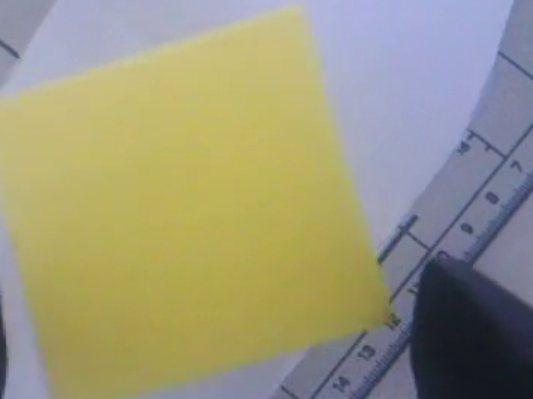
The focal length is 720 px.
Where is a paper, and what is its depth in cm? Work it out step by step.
Pixel: (181, 206)
Endpoints: (19, 259), (343, 164)
Apparent span = √((343 − 19)² + (259 − 164)²) = 338 px
Actual span ≈ 5.9 cm
Depth = focal length × actual span / apparent span = 720 × 5.9 / 338 = 12.6 cm
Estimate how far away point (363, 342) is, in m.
0.18
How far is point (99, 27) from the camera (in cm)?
19.1
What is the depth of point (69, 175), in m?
0.13
